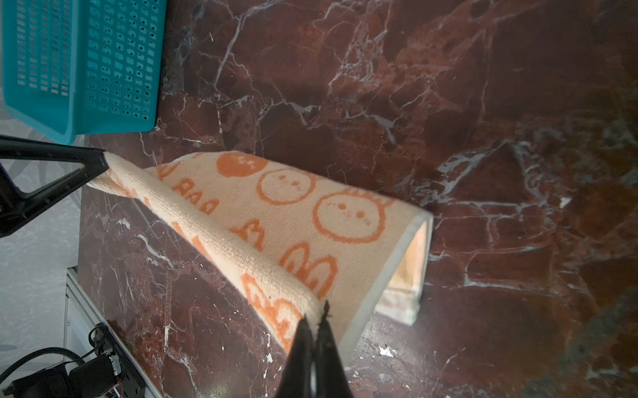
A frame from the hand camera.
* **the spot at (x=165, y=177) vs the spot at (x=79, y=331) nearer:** the spot at (x=165, y=177)
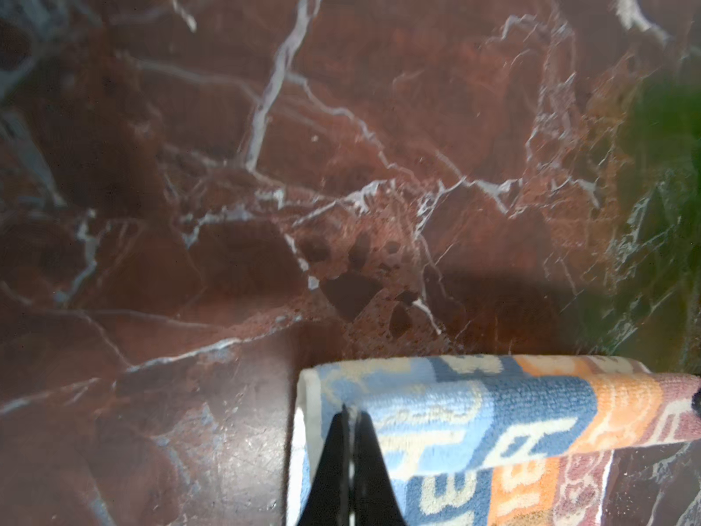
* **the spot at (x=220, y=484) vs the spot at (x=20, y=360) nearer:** the spot at (x=20, y=360)
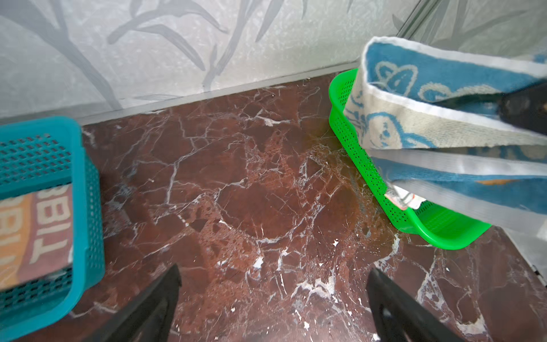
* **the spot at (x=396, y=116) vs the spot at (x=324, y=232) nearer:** the spot at (x=396, y=116)
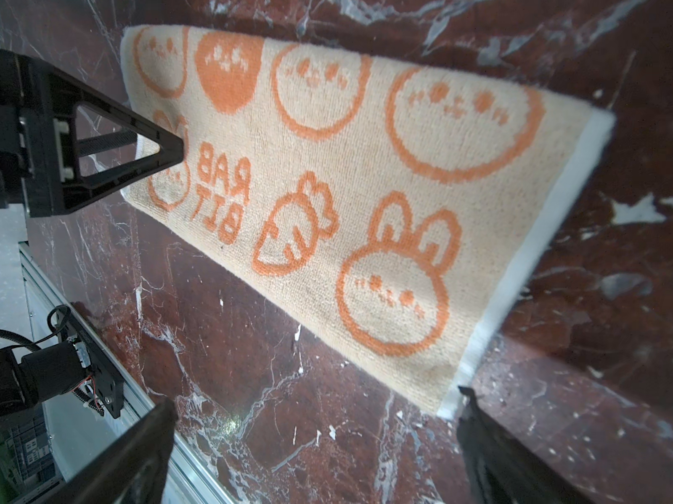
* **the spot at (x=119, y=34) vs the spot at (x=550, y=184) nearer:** the spot at (x=550, y=184)
